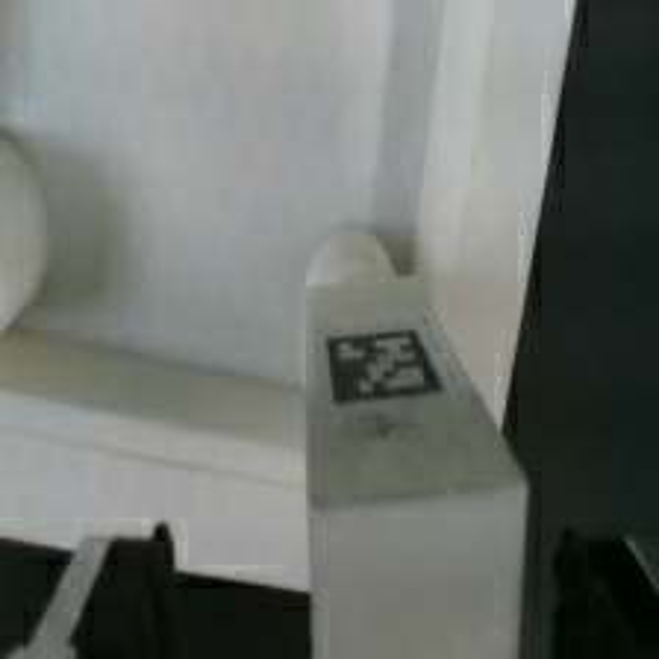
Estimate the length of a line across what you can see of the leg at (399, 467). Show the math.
True span ≈ 3.2 cm
Edges: (310, 467), (516, 467)
Span in pixels = 516 − 310 = 206 px
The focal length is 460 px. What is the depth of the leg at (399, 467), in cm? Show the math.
Depth = focal length × true span ÷ span in pixels = 460 × 3.2 ÷ 206 = 7.1 cm
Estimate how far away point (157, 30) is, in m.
0.141
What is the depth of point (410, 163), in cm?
15.3
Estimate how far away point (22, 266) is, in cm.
13.8
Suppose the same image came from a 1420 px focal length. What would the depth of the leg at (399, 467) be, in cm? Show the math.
Depth = focal length × true span ÷ span in pixels = 1420 × 3.2 ÷ 206 = 22.1 cm
